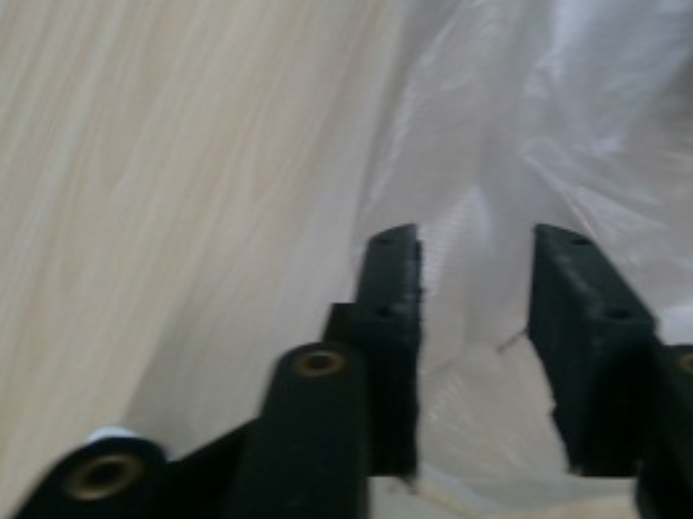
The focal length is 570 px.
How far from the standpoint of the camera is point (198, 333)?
0.25 meters

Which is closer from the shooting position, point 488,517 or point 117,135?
point 488,517

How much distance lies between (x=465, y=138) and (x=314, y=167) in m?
0.06

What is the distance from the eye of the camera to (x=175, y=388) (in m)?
0.25

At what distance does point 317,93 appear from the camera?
239 millimetres

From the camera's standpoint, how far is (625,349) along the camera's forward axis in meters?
0.07

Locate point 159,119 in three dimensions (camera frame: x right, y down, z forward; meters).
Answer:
(-0.081, -0.062, 0.262)

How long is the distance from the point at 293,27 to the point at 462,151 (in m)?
0.09

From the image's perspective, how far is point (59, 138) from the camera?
27.7 cm

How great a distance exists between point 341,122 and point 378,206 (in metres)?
0.04

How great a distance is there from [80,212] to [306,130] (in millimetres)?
111

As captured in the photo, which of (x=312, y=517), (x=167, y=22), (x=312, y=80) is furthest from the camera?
(x=167, y=22)

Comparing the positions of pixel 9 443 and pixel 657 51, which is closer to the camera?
pixel 657 51

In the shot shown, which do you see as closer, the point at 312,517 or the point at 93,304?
the point at 312,517

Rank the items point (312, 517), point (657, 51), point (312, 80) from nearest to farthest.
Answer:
point (312, 517) → point (657, 51) → point (312, 80)

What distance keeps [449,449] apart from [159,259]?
0.14 metres

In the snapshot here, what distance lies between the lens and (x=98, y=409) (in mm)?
264

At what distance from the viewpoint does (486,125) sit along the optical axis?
21.6cm

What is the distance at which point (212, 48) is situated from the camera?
0.26 meters

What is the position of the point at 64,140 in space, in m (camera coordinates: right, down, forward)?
(-0.126, -0.054, 0.277)

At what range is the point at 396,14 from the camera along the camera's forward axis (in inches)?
9.06

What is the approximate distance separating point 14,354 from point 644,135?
11.10 inches

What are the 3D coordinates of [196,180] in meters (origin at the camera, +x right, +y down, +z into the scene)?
(-0.063, -0.034, 0.255)
